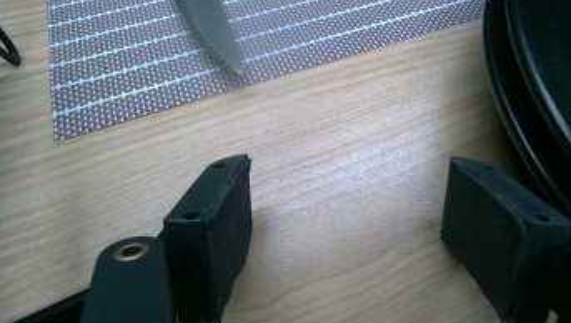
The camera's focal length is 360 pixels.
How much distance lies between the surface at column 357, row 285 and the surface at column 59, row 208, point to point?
9.2 centimeters
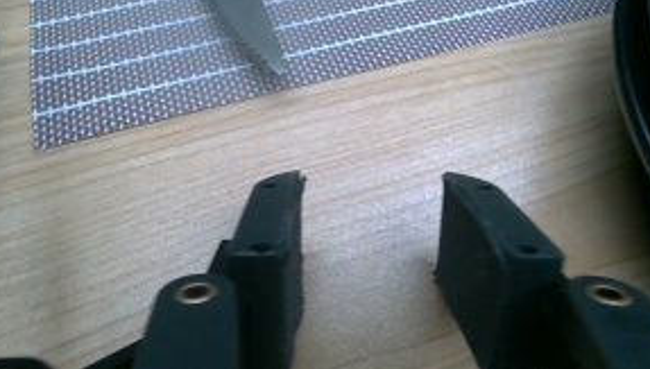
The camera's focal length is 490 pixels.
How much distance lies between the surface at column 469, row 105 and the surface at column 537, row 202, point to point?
3.3 centimeters
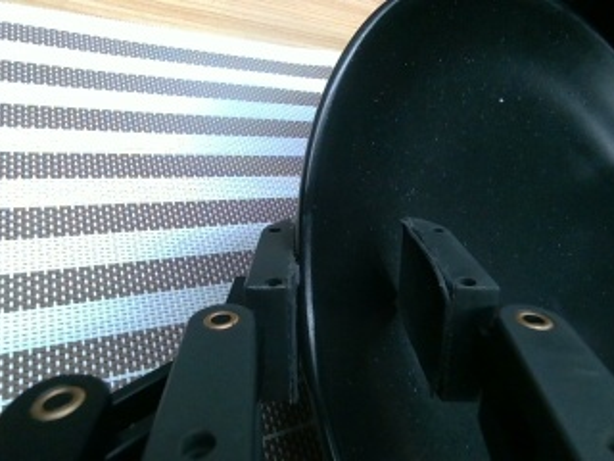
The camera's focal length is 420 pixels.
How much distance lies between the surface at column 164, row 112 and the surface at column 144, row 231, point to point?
5.9 centimeters
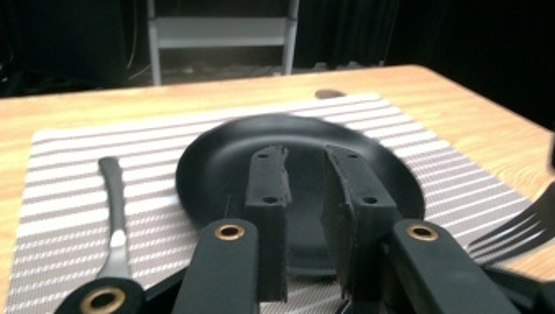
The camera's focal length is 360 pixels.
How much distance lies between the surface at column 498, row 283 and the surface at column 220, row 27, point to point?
188.9 centimeters
